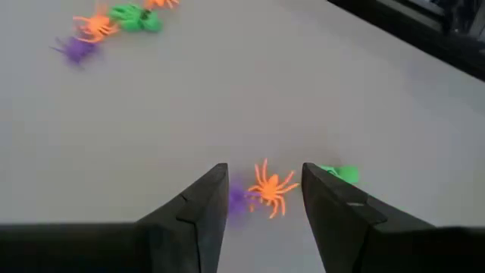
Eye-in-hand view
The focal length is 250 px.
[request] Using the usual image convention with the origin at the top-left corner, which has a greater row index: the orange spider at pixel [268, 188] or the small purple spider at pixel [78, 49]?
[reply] the orange spider
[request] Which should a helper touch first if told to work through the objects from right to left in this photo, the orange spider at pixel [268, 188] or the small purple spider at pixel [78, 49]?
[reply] the orange spider
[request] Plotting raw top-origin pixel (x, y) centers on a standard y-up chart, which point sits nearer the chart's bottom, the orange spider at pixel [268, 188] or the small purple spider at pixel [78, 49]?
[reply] the small purple spider
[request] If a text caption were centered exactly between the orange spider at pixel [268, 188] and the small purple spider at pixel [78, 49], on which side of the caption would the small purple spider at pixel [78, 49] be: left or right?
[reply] left
